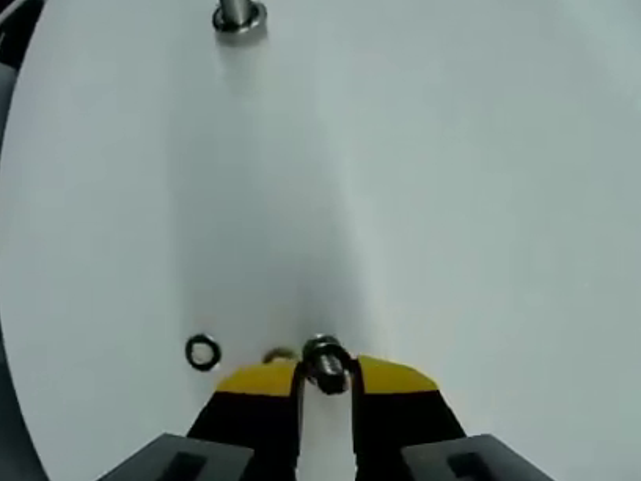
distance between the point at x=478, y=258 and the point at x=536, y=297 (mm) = 48
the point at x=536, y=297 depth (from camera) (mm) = 164
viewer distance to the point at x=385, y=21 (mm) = 192
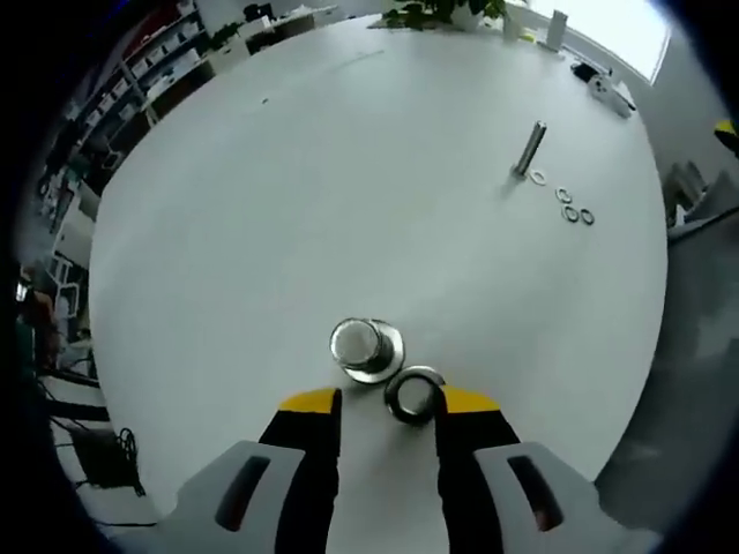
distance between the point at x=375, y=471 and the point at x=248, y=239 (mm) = 196
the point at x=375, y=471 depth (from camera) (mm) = 118
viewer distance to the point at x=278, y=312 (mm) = 157
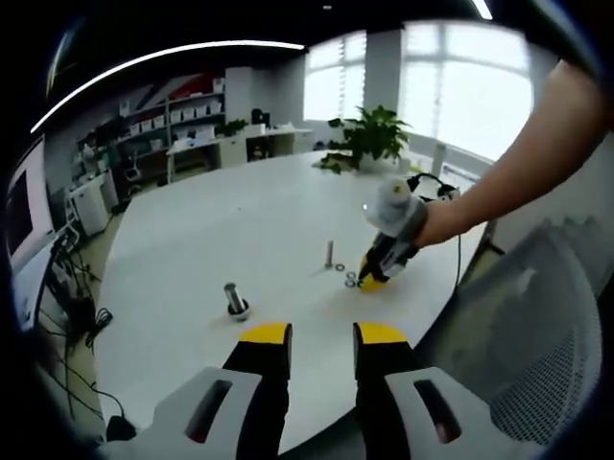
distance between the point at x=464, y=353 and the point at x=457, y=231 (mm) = 1087
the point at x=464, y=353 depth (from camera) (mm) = 789
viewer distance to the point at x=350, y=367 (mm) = 231
